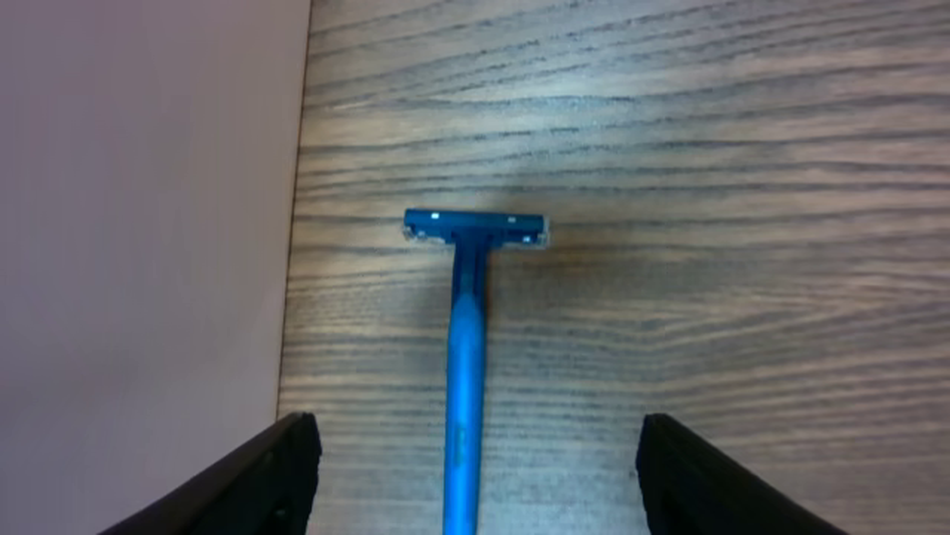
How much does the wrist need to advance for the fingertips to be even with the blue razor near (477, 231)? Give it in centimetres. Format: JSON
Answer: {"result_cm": 6.6}
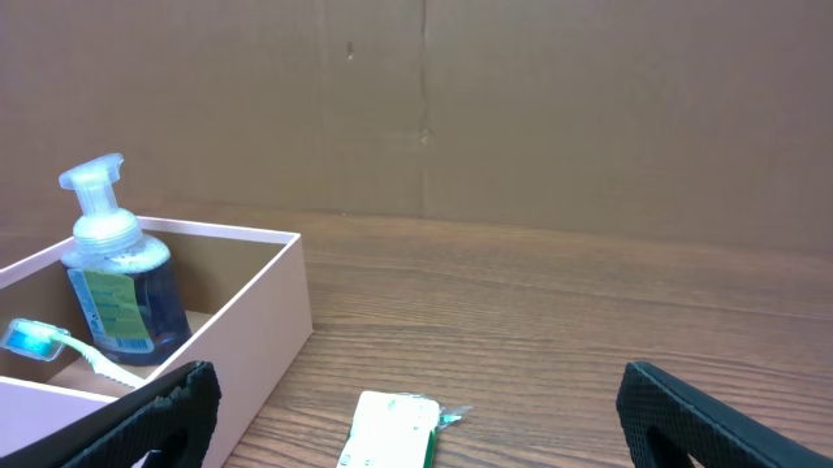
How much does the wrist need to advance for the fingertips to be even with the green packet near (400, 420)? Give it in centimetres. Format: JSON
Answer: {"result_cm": 13.2}
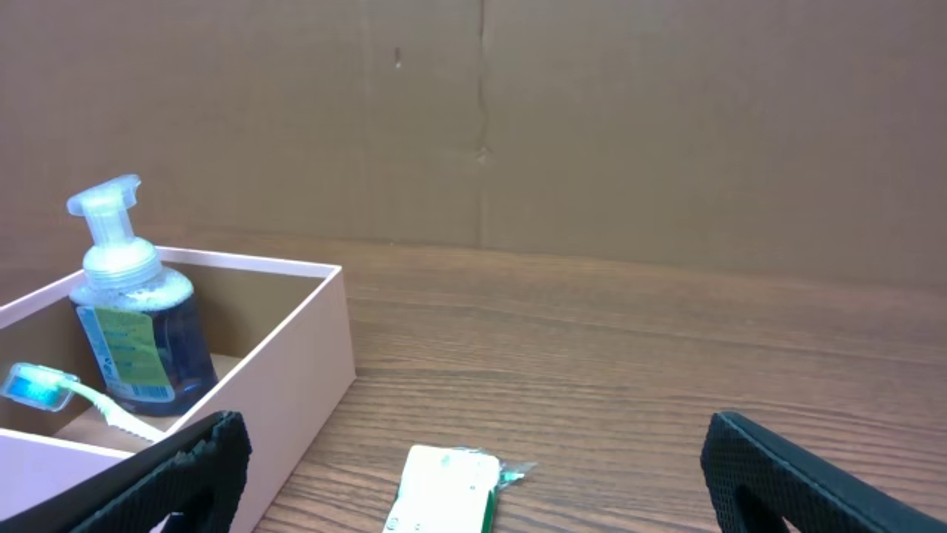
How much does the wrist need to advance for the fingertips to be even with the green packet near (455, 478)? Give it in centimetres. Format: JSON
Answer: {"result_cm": 13.2}
